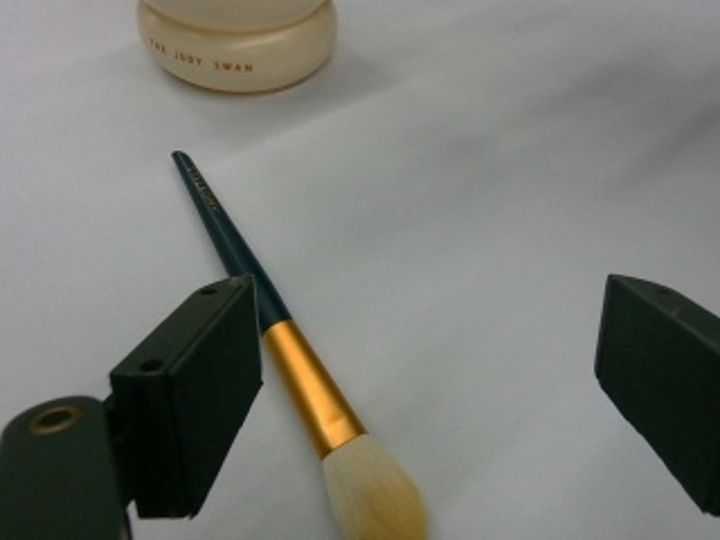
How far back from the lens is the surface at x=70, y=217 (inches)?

7.9 in

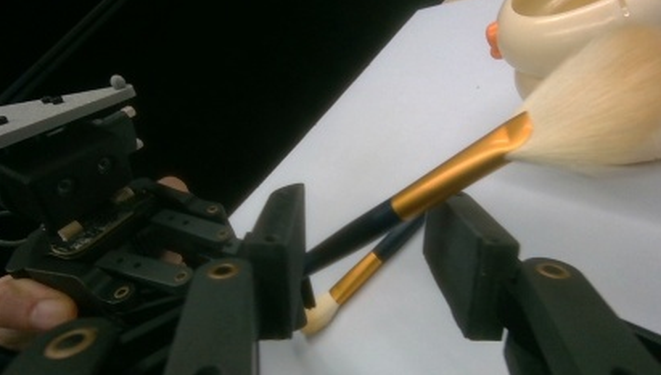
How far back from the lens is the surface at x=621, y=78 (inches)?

2.6 in

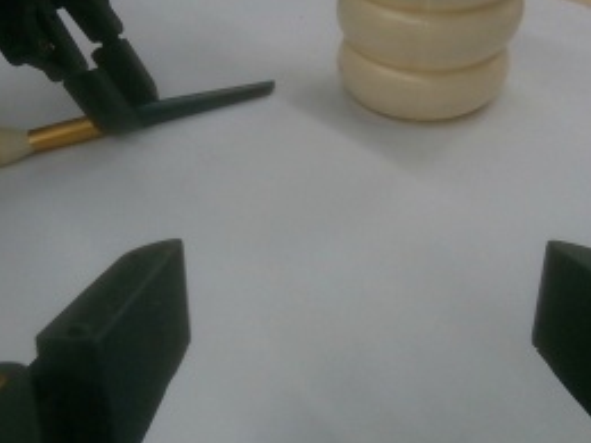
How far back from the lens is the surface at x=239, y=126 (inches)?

11.8 in

